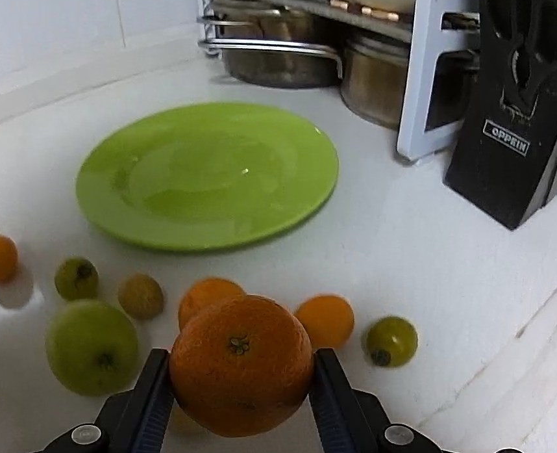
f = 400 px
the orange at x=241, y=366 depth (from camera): 10 cm
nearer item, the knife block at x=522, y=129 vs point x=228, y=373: point x=228, y=373
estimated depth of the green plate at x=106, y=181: 31 cm
